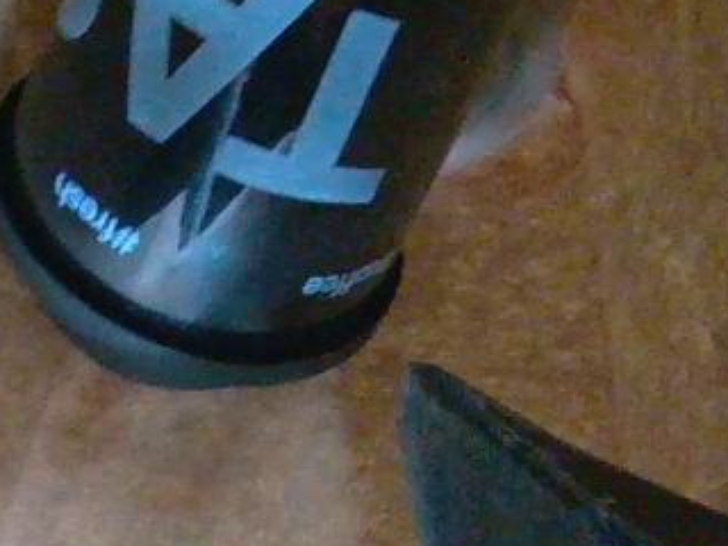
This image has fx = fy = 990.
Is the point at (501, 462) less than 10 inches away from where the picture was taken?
Yes.
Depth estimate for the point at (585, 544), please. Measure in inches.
~4 inches.
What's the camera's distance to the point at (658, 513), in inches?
~4 inches.
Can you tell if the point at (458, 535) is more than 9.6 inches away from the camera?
No.
